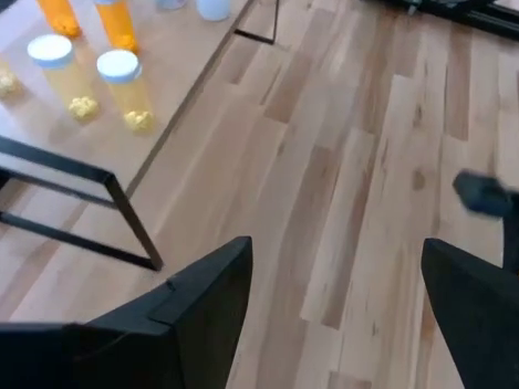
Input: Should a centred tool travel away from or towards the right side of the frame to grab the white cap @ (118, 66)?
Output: away from
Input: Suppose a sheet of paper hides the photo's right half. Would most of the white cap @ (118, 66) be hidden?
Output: no
